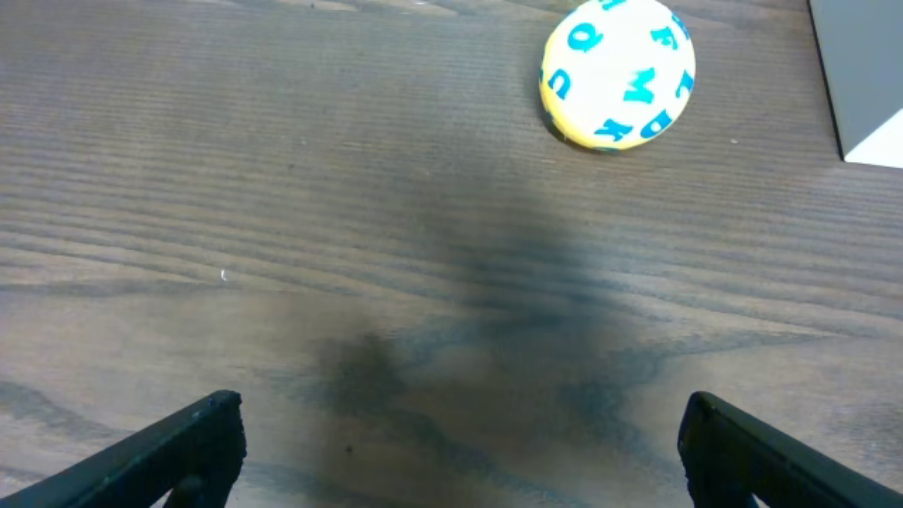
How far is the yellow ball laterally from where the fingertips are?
6 cm to the right

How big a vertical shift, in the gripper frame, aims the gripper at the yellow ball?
6 cm up

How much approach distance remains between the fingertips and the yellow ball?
12 cm

